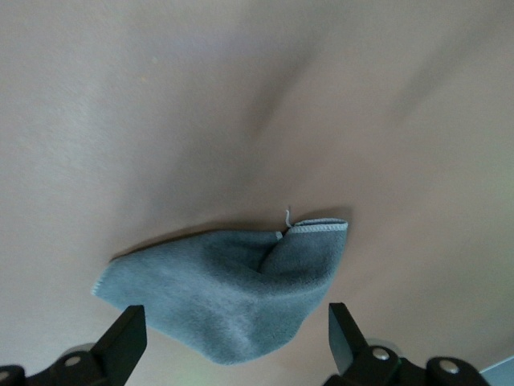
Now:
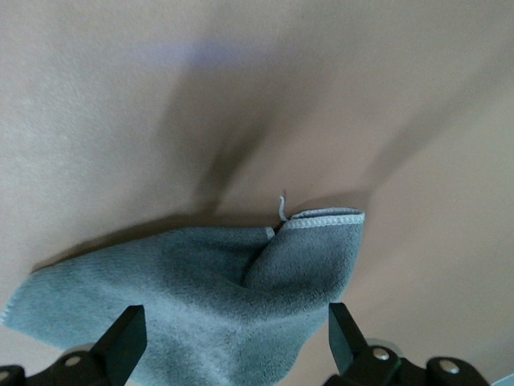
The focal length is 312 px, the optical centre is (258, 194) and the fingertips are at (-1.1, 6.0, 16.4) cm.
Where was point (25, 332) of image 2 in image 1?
[108, 300]
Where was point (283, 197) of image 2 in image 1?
[288, 210]
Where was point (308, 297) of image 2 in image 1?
[304, 281]
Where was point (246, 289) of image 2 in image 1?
[261, 274]
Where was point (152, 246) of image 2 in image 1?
[197, 243]
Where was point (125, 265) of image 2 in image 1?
[179, 256]
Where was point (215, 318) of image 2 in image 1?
[240, 293]
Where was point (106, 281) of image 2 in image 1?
[165, 266]
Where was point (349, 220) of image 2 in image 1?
[335, 228]
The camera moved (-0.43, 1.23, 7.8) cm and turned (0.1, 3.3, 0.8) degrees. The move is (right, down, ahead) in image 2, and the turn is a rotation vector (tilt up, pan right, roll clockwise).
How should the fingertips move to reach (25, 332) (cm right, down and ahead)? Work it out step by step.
Match in image 1: (108, 300)
Lens distortion: small
With the camera's turn undone = (108, 300) rotated by (-0.1, -3.3, -0.8) degrees = (87, 306)
Parallax in x = 87 - 25 = 62 px
Pixels from centre = 87 - 258 = -171 px
Depth = (focal length * move right - pixels from centre * move ahead) / parallax = (312 * (-0.43) - (-171) * 7.8) / 62 = (-134.16 - (-1333.8)) / 62 = 1199.64 / 62 = 19.3 cm
Right of the camera: about -14.6 cm
Down from the camera: about 8.7 cm
Offset = (right, down, depth) - fingertips = (-14.6, 8.7, 19.3) - (-1.1, 6.0, 16.4) = (-13.5, 2.7, 2.9) cm
Between the fingers? no
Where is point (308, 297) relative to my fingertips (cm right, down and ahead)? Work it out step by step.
Match in image 1: (304, 281)
Lens distortion: small
With the camera's turn undone = (304, 281) rotated by (-0.1, -3.3, -0.8) degrees = (287, 280)
Parallax in x = 287 - 308 = -21 px
Pixels from centre = 287 - 258 = 29 px
Depth = (focal length * move right - pixels from centre * move ahead) / parallax = (312 * (-0.43) - 29 * 7.8) / (-21) = (-134.16 - 226.2) / (-21) = -360.36 / (-21) = 17.2 cm
Right of the camera = (x - centre x) * depth / focal length = (308 - 258) * 17.2 / 312 = 2.8 cm
Down from the camera = (y - centre y) * depth / focal length = (297 - 194) * 17.2 / 312 = 5.7 cm
Offset = (right, down, depth) - fingertips = (2.8, 5.7, 17.2) - (-1.1, 6.0, 16.4) = (3.9, -0.3, 0.8) cm
Between the fingers? maybe
